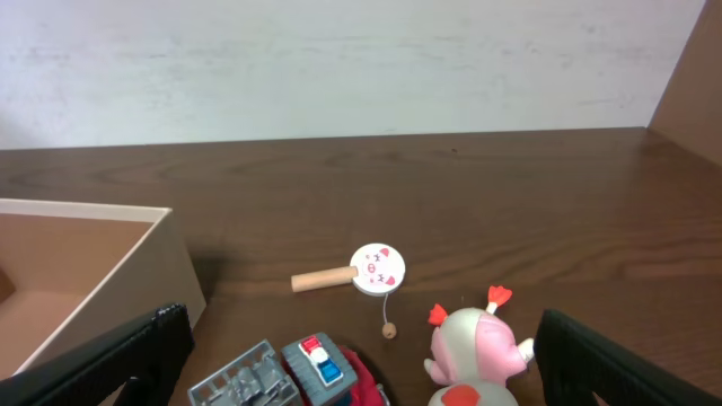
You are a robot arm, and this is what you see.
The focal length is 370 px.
Operator: fingertips—the wooden stick seen at (327, 277) distance? Round it.
Robot: 23 centimeters
